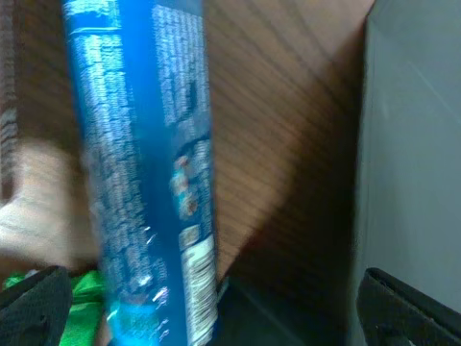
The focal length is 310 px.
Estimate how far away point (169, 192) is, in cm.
10.6
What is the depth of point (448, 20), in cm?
20.2
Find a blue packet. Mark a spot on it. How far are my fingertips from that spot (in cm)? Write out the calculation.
Where the fingertips would meet: pixel (208, 283), depth: about 9.5 cm
Blue packet: pixel (135, 42), depth: about 9.8 cm
Forward = object depth - fingertip depth = 9.8 - 9.5 = 0.3 cm
Right of the fingertips: about -2.3 cm
Down from the fingertips: about -7.5 cm
Distance = sqrt(forward^2 + right^2 + down^2) = sqrt(0.3^2 + (-2.3)^2 + (-7.5)^2) = 7.9 cm
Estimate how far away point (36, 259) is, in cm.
12.9
